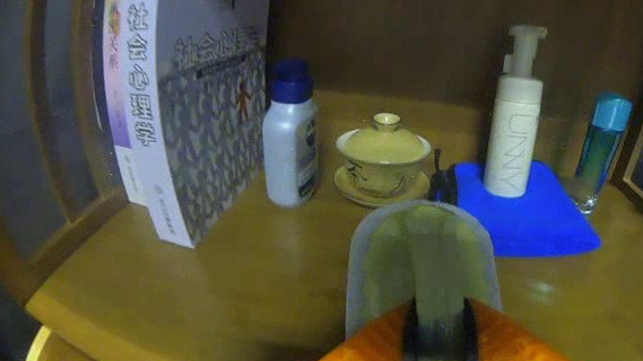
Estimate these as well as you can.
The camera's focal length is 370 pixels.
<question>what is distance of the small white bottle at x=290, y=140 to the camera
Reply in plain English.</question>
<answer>The range from the camera to the small white bottle at x=290, y=140 is 28.3 cm.</answer>
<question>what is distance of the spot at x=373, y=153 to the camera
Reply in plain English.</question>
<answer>The range from the camera to the spot at x=373, y=153 is 28.8 cm.</answer>
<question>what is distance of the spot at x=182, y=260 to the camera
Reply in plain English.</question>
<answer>The range from the camera to the spot at x=182, y=260 is 25.8 cm.</answer>
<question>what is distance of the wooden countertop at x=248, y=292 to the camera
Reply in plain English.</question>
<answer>The range from the camera to the wooden countertop at x=248, y=292 is 23.3 cm.</answer>
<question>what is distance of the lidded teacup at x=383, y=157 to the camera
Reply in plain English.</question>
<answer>The range from the camera to the lidded teacup at x=383, y=157 is 28.5 cm.</answer>
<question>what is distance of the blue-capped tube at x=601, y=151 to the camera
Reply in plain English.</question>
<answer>The range from the camera to the blue-capped tube at x=601, y=151 is 25.8 cm.</answer>
